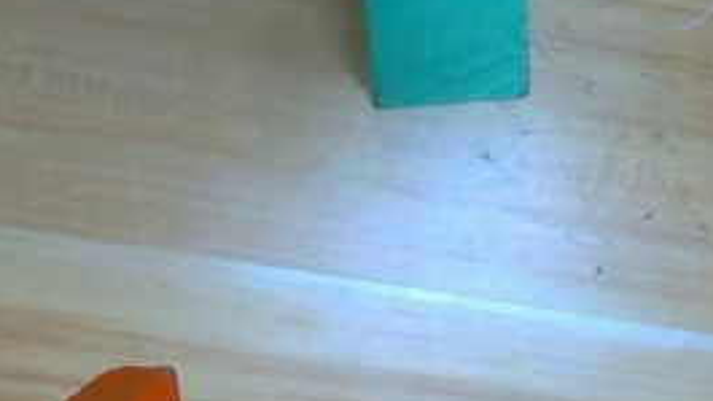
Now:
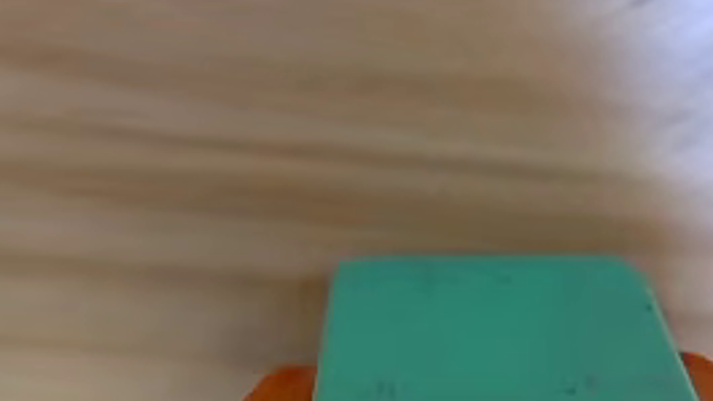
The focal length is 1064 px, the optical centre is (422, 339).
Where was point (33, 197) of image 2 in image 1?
out of view
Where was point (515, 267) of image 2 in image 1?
out of view
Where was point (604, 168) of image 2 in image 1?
out of view
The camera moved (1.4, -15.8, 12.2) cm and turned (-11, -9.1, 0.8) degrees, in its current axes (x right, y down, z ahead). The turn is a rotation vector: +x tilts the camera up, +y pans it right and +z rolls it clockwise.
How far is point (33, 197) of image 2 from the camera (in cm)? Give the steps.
In image 1: out of view, so can't triangulate
Depth by eye: about 14.0 cm
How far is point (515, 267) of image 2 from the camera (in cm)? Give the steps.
In image 1: out of view, so can't triangulate
Depth by eye: about 13.5 cm
